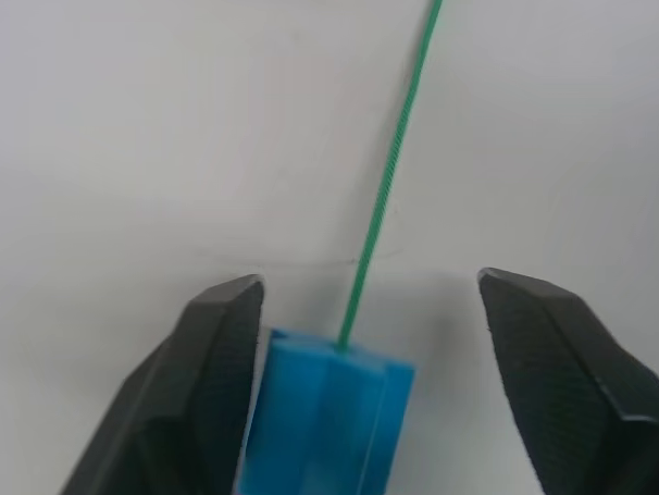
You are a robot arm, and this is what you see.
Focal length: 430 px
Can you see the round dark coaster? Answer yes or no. No.
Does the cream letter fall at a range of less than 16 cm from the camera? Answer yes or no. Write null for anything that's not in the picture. null
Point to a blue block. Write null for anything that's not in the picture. (328, 417)
